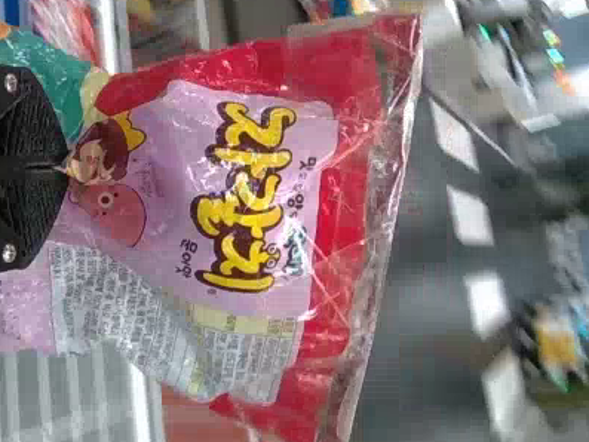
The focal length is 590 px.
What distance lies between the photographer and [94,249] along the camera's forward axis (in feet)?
0.556

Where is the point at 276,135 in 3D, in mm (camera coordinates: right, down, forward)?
(-5, -26, 175)

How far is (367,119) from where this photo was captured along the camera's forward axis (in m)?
0.173

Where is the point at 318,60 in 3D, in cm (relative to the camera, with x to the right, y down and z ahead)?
(0.7, -5.1, 18.1)

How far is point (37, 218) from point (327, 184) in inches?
3.26

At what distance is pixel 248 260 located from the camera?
173 mm

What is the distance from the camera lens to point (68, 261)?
171 millimetres

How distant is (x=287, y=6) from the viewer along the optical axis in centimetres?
125.9

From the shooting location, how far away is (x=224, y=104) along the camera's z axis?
0.582ft

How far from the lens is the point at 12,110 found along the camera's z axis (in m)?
0.144

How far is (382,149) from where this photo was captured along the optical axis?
17.4 centimetres

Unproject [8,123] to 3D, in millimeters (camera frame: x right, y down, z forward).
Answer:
(-74, -25, 144)

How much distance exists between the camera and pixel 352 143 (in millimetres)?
173
